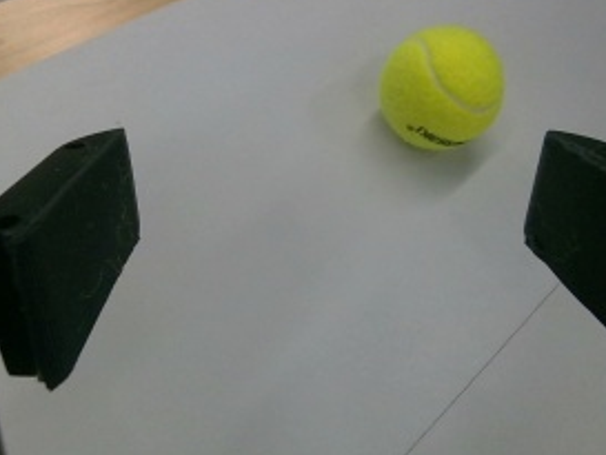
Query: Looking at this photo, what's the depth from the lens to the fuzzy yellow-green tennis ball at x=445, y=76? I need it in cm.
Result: 23.5 cm
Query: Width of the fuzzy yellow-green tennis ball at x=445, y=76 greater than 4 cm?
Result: yes
